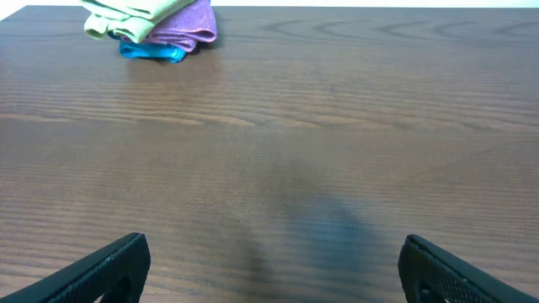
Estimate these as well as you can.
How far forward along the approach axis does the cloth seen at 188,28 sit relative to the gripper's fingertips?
34.8 centimetres.
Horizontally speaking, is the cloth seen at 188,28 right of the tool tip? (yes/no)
No.
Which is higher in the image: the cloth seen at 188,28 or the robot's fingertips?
The cloth seen at 188,28.
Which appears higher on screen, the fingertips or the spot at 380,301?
The fingertips.
